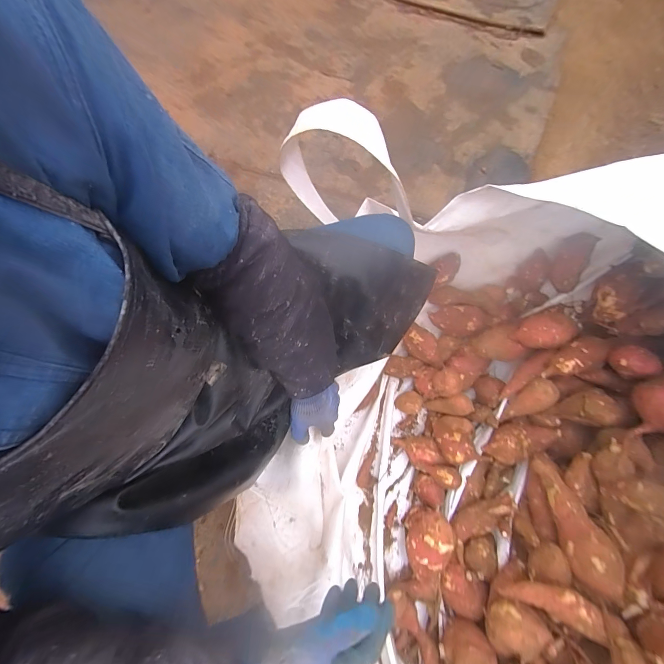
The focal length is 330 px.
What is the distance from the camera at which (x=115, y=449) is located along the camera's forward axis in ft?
0.93

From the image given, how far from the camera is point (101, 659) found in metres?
0.27

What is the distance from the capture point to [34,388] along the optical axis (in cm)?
17.2

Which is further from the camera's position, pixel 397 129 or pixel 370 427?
pixel 397 129

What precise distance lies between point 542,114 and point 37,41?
62.56 inches

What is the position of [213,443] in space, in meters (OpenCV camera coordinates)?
(-0.158, 0.149, 0.439)

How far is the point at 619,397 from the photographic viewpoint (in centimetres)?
60.8

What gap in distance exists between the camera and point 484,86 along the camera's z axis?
4.311 feet

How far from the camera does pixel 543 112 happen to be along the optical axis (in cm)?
124.0

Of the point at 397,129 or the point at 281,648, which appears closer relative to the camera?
the point at 281,648

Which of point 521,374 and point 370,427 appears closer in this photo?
point 521,374

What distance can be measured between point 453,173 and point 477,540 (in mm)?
1103

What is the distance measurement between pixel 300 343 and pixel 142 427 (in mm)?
202

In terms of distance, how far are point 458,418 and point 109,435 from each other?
0.75 meters

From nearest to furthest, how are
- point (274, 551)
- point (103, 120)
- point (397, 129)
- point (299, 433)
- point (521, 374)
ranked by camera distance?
point (103, 120) < point (299, 433) < point (274, 551) < point (521, 374) < point (397, 129)

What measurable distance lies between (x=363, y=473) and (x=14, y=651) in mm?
624

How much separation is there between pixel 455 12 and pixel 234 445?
1977mm

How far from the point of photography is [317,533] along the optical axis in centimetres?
72.9

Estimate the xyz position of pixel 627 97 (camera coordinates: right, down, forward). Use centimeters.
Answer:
(120.7, -96.1, 134.7)

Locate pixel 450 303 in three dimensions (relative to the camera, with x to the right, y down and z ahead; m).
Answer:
(0.316, -0.076, 0.877)

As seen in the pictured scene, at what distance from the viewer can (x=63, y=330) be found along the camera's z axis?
0.18m

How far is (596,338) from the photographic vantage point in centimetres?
67.6

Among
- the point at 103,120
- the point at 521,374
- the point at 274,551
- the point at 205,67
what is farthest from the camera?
the point at 205,67
